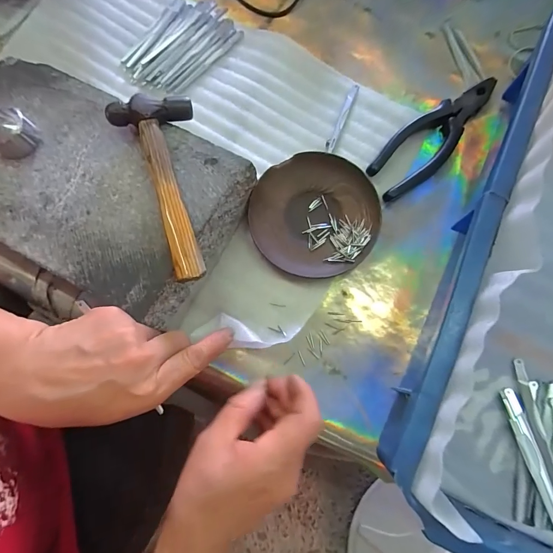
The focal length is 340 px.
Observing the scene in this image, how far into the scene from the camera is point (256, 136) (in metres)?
0.340

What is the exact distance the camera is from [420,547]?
2.156 ft

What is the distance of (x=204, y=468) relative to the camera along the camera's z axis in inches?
8.52

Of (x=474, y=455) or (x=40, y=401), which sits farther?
(x=474, y=455)

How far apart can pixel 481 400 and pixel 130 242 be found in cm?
30.2

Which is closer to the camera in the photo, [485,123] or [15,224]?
[15,224]

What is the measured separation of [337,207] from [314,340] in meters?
0.123

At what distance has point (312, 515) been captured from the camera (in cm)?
74.6

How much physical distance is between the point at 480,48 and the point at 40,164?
43.8 cm

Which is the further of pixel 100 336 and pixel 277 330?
pixel 277 330

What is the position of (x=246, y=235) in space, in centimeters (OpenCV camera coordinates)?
(-2.8, -3.9, 31.9)

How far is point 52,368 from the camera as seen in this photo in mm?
206

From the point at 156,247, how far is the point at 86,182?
8.3 centimetres

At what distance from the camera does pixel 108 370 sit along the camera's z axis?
0.689 ft

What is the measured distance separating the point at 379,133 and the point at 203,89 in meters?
0.187

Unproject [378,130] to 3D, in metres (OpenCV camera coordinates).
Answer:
(0.101, -0.145, 0.337)

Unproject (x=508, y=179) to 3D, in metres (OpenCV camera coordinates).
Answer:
(0.162, -0.068, 0.237)

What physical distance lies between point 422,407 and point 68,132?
0.338 meters

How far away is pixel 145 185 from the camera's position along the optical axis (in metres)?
0.271

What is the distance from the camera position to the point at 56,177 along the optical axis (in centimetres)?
27.4

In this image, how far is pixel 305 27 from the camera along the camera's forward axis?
1.242 feet

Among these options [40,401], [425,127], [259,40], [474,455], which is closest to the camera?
[40,401]

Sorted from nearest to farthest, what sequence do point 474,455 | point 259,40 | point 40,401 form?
point 40,401
point 474,455
point 259,40
